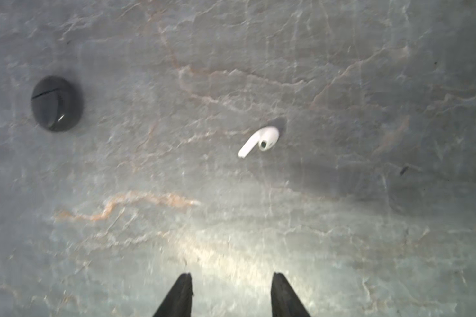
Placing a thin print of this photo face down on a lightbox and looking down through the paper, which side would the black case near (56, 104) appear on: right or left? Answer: Right.
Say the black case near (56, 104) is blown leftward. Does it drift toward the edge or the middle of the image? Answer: The edge.
